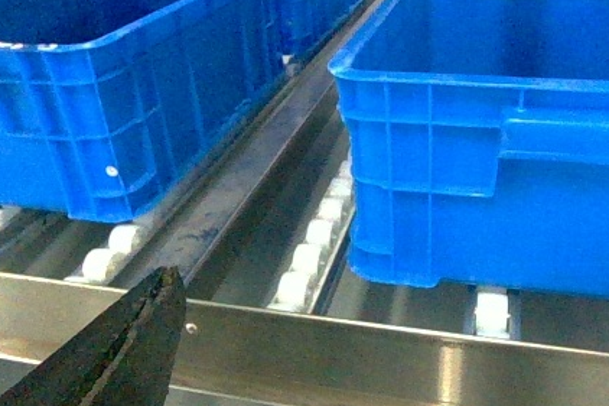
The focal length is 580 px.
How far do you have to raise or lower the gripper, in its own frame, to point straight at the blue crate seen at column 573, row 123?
down by 2.9in

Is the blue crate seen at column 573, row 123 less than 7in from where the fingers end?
no

